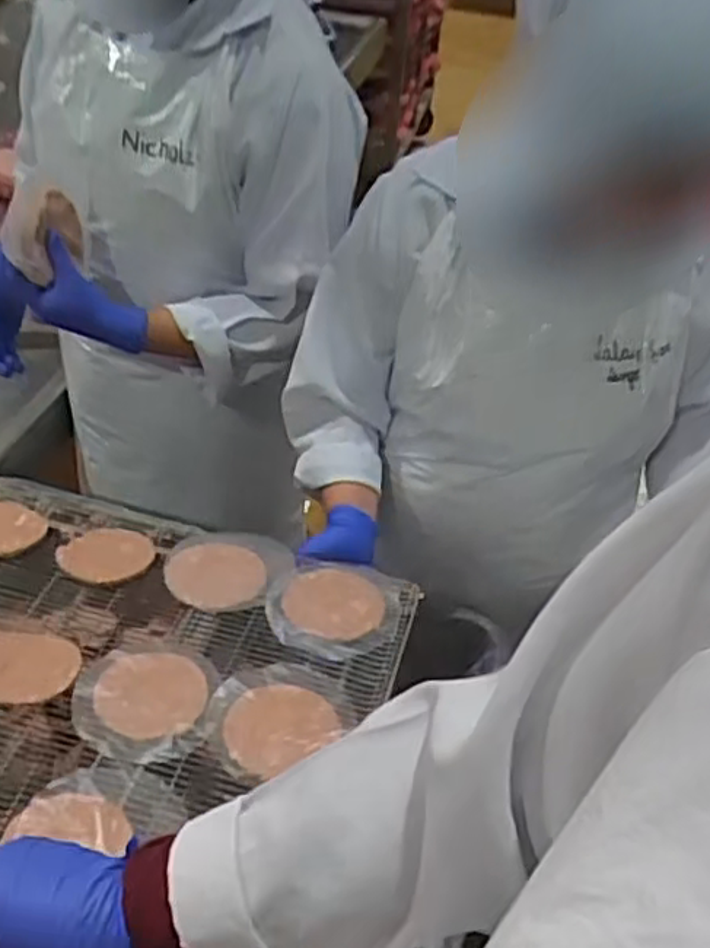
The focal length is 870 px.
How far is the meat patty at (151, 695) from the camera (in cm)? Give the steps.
Endpoints: (92, 694), (210, 694)
Actual size: about 9.9 cm
Apparent size = 210 - 92 = 118 px
Distance = focal length * actual size / apparent size = 870 * 9.9 / 118 = 73.0 cm
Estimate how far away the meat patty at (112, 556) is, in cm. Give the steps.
Endpoints: (55, 556), (156, 556)
Actual size: about 9.8 cm
Apparent size = 156 - 55 = 101 px
Distance = focal length * actual size / apparent size = 870 * 9.8 / 101 = 84.4 cm
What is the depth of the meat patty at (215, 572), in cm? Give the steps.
Endpoints: (163, 577), (267, 577)
Actual size: about 10.0 cm
Apparent size = 267 - 163 = 104 px
Distance = focal length * actual size / apparent size = 870 * 10.0 / 104 = 83.7 cm
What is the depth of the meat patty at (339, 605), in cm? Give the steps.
Endpoints: (280, 605), (386, 605)
Actual size: about 9.8 cm
Apparent size = 386 - 280 = 106 px
Distance = focal length * actual size / apparent size = 870 * 9.8 / 106 = 80.4 cm
